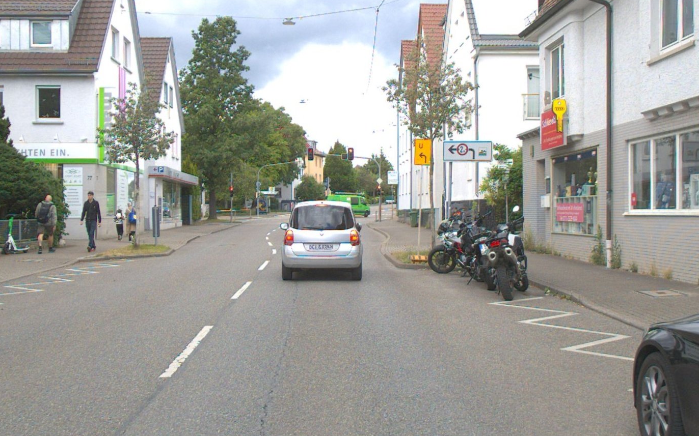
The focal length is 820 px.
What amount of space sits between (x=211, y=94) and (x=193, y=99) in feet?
16.5

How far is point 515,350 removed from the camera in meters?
9.03

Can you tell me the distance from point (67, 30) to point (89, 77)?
2264mm

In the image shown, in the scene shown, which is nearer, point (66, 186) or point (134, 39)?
point (66, 186)

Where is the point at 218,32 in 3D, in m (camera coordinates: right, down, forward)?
(-12.21, -16.49, 75.98)

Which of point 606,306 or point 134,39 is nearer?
point 606,306

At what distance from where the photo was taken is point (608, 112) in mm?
18864

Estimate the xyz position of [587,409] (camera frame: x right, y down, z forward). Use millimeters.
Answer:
(1842, 1418, 6450)

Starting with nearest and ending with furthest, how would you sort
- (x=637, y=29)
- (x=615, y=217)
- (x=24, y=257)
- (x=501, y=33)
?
(x=637, y=29) < (x=615, y=217) < (x=24, y=257) < (x=501, y=33)

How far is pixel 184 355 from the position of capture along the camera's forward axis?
8.35 meters

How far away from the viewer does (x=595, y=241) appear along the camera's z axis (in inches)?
759

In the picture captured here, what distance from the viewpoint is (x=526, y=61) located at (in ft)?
108

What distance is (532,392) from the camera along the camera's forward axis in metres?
7.00

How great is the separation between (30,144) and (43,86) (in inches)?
93.8

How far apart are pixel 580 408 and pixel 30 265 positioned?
687 inches

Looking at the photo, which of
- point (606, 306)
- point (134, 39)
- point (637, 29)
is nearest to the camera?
point (606, 306)

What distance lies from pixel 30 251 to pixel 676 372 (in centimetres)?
2359

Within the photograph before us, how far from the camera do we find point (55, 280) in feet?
58.6

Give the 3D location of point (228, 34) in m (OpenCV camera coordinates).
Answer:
(-11.28, -16.29, 76.23)

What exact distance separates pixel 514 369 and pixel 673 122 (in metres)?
9.28

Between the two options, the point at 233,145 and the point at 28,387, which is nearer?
the point at 28,387

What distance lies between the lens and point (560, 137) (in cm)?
2136

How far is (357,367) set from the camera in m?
7.89
